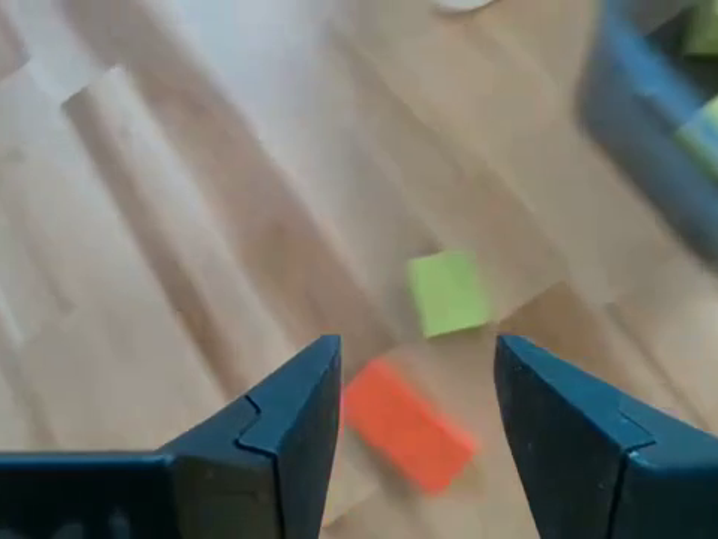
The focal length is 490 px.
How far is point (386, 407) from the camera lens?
21.6 cm

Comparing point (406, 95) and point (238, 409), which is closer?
point (238, 409)

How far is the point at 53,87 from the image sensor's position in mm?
295

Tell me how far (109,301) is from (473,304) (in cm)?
18.7

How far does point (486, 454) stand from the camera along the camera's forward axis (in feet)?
0.705

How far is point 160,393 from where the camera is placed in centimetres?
24.5

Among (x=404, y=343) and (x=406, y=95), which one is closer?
(x=404, y=343)

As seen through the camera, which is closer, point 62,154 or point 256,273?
point 256,273

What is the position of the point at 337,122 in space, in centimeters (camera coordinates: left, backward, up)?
(1.1, -25.5, 7.7)

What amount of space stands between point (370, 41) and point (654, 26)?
141 millimetres

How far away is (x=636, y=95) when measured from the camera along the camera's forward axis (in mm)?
176

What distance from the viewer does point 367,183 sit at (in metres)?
0.246

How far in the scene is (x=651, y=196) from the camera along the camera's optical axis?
218 millimetres

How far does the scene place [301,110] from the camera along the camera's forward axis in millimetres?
260

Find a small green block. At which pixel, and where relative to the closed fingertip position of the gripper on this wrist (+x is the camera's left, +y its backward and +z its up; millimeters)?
(448,291), offset (-25, -109, 9)

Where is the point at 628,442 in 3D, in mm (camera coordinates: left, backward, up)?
(-34, -60, -22)

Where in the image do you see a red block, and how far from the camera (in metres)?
(404, 427), 0.213 metres

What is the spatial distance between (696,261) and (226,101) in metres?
0.249

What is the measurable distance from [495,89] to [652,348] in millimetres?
145
